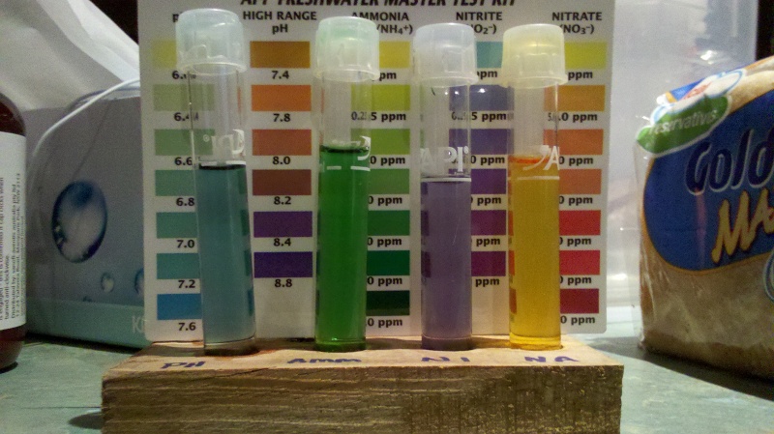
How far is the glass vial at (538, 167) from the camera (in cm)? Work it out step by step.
Edges: (534, 24), (534, 350)
Physical size ≈ 8.8 cm
Apparent size = 350 − 24 = 326 px
Focal length ≈ 610 px
Depth = focal length × physical size ÷ apparent size = 610 × 8.8 ÷ 326 = 16.5 cm
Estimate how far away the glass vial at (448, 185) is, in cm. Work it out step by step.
Edges: (443, 22), (454, 349)
Physical size ≈ 8.8 cm
Apparent size = √((454 − 443)² + (349 − 22)²) = 327 px
Depth = focal length × physical size ÷ apparent size = 610 × 8.8 ÷ 327 = 16.4 cm
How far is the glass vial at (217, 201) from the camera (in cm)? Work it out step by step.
Edges: (209, 8), (230, 351)
Physical size ≈ 8.9 cm
Apparent size = √((230 − 209)² + (351 − 8)²) = 344 px
Depth = focal length × physical size ÷ apparent size = 610 × 8.9 ÷ 344 = 15.8 cm
